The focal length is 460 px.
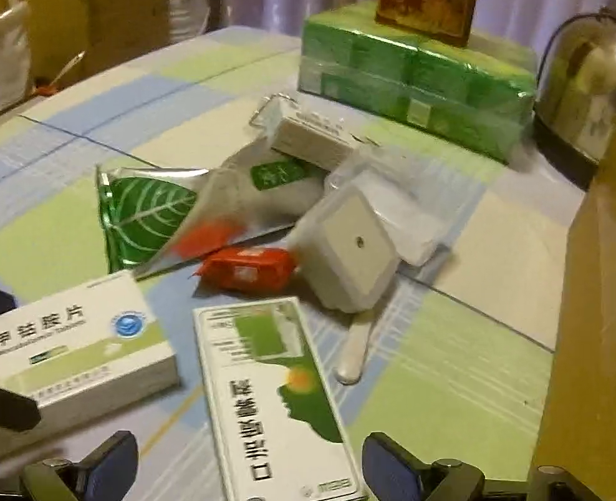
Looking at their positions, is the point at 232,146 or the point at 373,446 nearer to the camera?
the point at 373,446

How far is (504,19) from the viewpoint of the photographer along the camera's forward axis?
123.7 cm

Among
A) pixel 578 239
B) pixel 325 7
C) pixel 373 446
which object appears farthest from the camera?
pixel 325 7

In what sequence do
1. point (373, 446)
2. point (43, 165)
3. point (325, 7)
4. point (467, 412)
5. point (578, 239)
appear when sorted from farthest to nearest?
1. point (325, 7)
2. point (43, 165)
3. point (578, 239)
4. point (467, 412)
5. point (373, 446)

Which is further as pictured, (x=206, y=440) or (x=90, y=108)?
(x=90, y=108)

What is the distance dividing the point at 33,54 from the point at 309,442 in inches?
52.18

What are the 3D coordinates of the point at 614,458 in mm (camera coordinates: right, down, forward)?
(111, 65, 126)

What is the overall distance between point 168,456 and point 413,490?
139mm

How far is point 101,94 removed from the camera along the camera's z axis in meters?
0.507

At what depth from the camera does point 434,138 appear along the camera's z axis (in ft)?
1.618

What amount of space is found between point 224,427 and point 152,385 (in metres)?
0.055

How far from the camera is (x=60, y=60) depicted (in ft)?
3.519

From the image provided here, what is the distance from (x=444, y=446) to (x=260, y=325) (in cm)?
11.4

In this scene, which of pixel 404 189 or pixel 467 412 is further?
pixel 404 189

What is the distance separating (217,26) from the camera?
5.298 feet

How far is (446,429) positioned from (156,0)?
1454mm

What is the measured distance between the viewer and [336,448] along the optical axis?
17.9 centimetres

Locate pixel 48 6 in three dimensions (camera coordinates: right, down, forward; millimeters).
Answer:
(-654, -694, 992)

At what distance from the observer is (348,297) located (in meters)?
0.261

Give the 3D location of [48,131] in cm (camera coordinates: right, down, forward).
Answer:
(-26.8, -13.7, 43.1)

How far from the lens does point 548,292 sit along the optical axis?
1.075 ft

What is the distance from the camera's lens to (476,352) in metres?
0.272

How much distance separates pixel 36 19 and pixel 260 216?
3.810 feet
